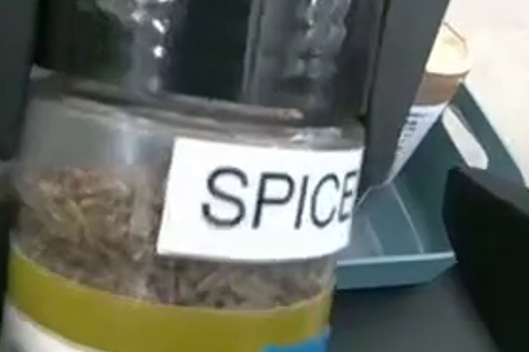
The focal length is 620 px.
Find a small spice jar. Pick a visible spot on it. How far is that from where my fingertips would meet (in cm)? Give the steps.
Where the fingertips would meet: at (248, 192), depth ≈ 10.9 cm
Small spice jar: at (185, 217), depth ≈ 6.4 cm
Forward = object depth - fingertip depth = 6.4 - 10.9 = -4.5 cm
Right of the fingertips ≈ -1.1 cm
Down from the fingertips ≈ -0.5 cm
Total distance = sqrt(forward^2 + right^2 + down^2) = sqrt((-4.5)^2 + (-1.1)^2 + (-0.5)^2) = 4.7 cm
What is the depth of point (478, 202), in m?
0.095
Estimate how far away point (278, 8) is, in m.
0.066
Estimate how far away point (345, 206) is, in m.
0.073
